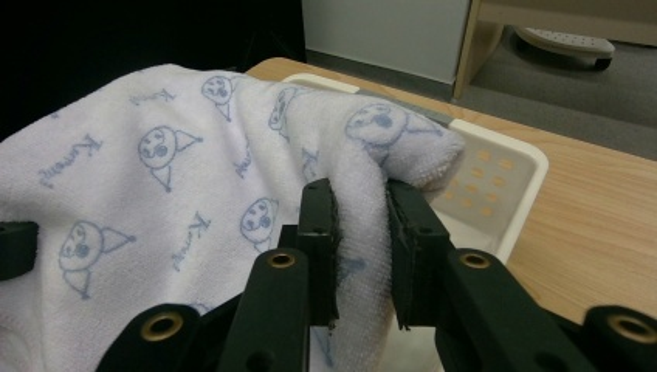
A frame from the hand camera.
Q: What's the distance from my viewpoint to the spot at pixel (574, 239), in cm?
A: approx. 25.4 cm
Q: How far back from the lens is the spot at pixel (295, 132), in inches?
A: approx. 5.2 in
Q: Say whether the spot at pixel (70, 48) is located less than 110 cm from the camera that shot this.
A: yes
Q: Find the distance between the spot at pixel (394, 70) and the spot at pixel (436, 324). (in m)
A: approx. 1.469 m
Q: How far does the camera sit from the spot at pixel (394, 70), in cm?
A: approx. 142.8 cm
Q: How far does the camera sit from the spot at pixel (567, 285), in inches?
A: approx. 9.1 in
